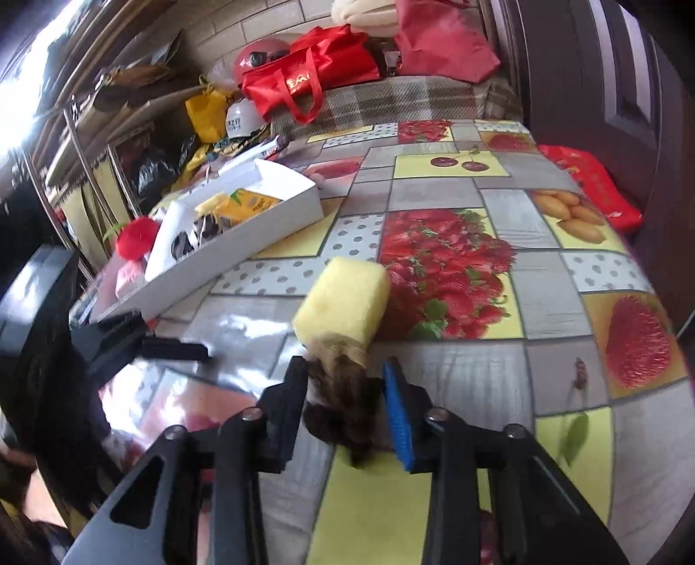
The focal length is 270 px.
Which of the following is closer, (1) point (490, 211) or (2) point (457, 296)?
(2) point (457, 296)

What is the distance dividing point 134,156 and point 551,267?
1.46 metres

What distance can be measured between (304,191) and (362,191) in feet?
0.30

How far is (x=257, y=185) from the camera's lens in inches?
16.66

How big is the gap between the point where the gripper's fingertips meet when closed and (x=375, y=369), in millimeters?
29

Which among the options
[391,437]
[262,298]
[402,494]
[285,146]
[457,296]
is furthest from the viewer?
[285,146]

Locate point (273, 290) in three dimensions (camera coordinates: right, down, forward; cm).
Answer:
(-6.0, -0.4, 22.3)

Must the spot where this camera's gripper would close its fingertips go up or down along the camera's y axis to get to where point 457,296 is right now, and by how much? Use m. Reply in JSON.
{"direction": "up", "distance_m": 0.035}

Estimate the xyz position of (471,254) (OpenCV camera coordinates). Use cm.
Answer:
(10.1, -3.2, 19.7)

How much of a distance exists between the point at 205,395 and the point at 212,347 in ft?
0.14

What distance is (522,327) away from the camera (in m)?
0.14

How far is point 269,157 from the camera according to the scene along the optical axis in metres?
0.46

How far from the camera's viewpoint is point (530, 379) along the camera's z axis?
0.12 m

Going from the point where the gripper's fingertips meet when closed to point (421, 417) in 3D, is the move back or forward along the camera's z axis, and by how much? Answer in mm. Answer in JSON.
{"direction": "back", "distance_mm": 50}

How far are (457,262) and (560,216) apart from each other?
0.14m

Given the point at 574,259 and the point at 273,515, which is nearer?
the point at 273,515

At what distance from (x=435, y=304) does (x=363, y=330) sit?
0.06 m

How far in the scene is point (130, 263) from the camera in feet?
0.90

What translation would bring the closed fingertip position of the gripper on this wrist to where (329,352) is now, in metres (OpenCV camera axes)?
(-0.009, -0.009, -0.002)

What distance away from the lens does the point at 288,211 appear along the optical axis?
26.0 centimetres

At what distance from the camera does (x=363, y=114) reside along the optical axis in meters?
0.62

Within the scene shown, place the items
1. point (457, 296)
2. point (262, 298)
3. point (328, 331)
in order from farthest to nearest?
point (262, 298) > point (457, 296) > point (328, 331)

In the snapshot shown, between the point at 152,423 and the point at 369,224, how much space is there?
0.868 ft

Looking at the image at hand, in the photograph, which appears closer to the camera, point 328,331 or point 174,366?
point 328,331

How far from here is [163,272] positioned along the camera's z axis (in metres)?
0.22

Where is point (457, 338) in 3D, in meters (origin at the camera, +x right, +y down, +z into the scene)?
(0.068, 0.027, 0.151)

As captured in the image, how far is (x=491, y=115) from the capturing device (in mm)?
479
